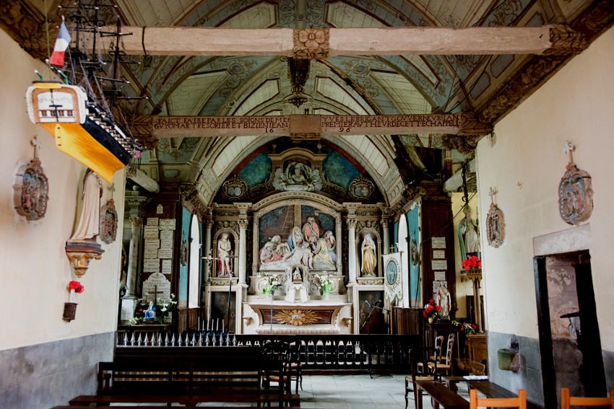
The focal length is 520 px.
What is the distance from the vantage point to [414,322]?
41.7ft

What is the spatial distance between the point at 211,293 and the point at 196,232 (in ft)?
6.54

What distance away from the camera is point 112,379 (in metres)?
7.43

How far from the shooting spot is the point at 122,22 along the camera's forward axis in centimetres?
707

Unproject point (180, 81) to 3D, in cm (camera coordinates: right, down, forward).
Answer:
(-231, -225, 954)

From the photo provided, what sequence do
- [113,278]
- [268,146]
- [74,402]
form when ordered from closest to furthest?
[74,402] < [113,278] < [268,146]

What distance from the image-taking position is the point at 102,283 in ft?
24.2

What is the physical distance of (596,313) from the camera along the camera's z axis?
5.38 meters

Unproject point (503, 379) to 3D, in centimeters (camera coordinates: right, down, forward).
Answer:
(266, 236, 704)

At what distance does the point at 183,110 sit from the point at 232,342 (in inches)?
198

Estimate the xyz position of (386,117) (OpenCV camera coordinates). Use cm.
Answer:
(120, -131, 790)

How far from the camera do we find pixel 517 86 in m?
6.58

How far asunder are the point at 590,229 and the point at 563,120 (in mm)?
1292

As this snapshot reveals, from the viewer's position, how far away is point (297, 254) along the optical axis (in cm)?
1634

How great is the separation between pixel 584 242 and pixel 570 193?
0.54 metres

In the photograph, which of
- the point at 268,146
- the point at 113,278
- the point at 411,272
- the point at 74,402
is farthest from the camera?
the point at 268,146

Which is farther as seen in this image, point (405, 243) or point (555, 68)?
point (405, 243)

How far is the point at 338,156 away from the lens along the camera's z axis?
17250 mm

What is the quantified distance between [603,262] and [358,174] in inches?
483

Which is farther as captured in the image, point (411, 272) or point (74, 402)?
point (411, 272)

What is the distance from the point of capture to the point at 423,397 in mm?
8883

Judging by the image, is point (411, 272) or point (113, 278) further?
point (411, 272)

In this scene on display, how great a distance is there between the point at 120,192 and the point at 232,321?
8768mm
